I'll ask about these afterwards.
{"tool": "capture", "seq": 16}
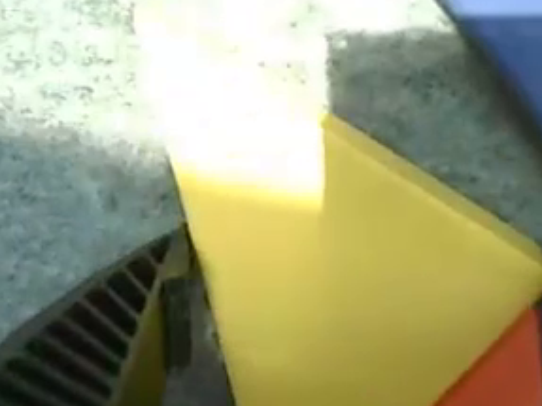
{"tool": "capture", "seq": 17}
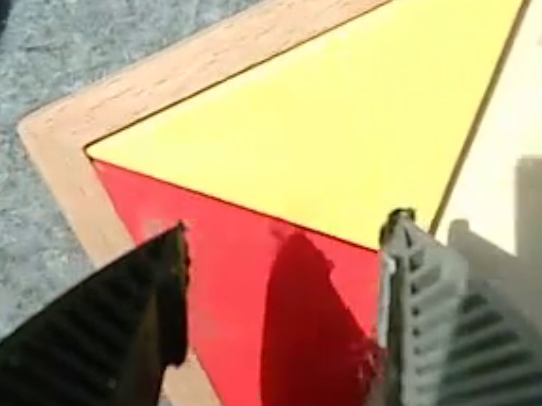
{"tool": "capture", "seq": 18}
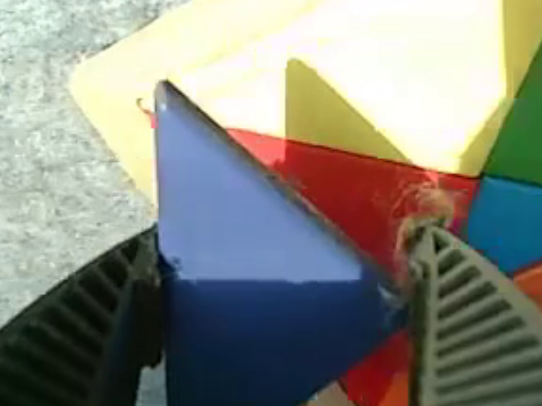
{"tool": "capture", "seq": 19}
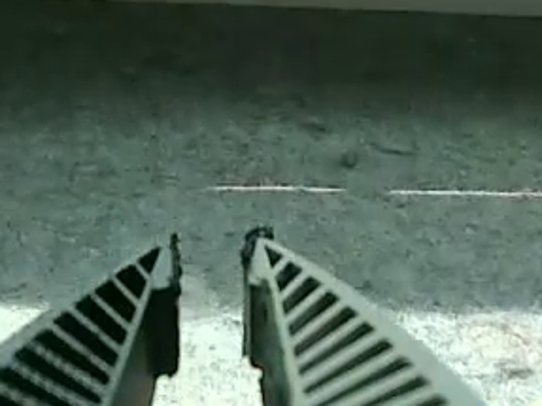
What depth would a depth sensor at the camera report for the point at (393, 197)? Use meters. Depth: 0.381 meters.
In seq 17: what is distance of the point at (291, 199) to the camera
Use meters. 0.170 meters from the camera.
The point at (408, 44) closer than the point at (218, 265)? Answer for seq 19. no
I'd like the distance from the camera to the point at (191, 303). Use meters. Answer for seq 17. I'd estimate 0.175 meters.
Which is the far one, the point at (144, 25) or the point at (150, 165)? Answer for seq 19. I think the point at (144, 25).
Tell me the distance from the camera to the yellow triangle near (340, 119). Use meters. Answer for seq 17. About 0.165 meters.
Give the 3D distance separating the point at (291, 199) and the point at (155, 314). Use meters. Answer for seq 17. 0.057 meters or so.
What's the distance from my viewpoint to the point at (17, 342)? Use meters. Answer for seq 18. 0.102 meters, roughly.
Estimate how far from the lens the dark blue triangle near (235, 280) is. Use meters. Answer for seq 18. Close to 0.119 meters.
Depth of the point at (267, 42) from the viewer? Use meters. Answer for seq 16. 0.112 meters from the camera.
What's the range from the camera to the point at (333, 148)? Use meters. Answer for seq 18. I'd say 0.167 meters.
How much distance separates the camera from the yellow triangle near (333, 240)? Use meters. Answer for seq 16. Close to 0.120 meters.
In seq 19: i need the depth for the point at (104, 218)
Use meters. Depth: 0.352 meters.
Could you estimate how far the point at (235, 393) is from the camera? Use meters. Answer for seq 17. Its depth is about 0.182 meters.
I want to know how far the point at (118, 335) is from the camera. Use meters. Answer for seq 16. I'd estimate 0.106 meters.
